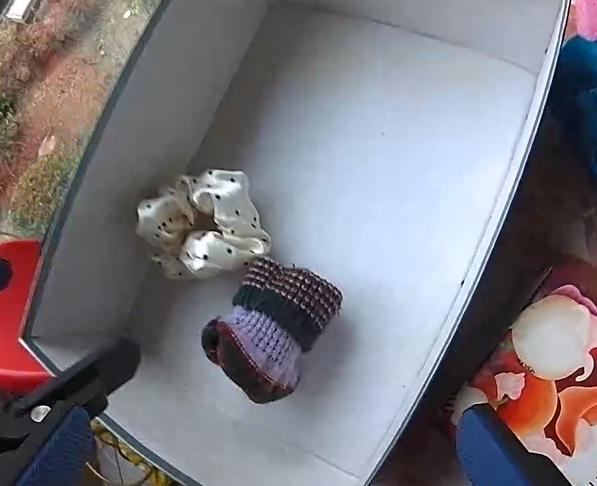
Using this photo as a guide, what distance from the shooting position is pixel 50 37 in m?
2.554

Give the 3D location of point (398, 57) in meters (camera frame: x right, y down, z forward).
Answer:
(0.063, -0.116, 0.257)

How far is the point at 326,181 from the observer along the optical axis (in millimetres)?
261

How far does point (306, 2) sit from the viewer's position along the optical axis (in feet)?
0.890

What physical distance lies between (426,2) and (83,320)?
272 mm

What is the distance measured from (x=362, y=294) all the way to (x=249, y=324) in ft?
0.242

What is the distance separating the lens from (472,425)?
3.91 inches

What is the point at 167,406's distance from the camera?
244 mm

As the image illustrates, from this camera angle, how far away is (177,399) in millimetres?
256

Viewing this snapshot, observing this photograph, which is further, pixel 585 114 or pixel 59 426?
pixel 585 114

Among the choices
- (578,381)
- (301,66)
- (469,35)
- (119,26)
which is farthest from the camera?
(119,26)

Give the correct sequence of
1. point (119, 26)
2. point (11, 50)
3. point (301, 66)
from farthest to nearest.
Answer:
point (11, 50) > point (119, 26) > point (301, 66)

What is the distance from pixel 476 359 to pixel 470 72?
169 mm

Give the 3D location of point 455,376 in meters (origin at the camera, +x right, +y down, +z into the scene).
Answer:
(0.091, 0.075, 0.236)

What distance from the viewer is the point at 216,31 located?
0.823 feet

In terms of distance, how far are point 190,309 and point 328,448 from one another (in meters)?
0.121

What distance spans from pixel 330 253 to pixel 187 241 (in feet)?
0.266

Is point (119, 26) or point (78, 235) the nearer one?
point (78, 235)

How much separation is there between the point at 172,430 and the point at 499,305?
0.198 m

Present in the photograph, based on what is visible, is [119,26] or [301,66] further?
[119,26]

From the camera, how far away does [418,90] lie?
0.822 feet

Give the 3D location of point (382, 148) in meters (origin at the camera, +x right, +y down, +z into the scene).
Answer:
(0.049, -0.055, 0.253)

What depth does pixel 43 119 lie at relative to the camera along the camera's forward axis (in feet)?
8.019
